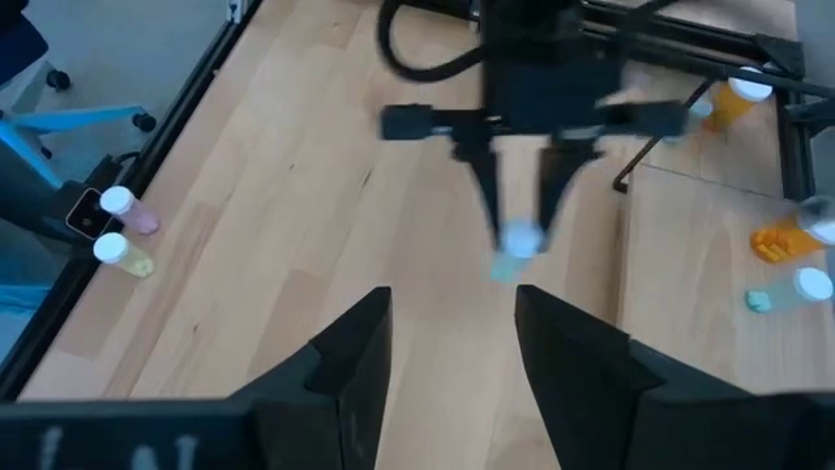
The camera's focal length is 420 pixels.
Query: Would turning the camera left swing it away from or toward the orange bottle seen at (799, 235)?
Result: Away from.
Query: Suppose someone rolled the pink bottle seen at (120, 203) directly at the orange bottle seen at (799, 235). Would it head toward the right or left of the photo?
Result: Right.
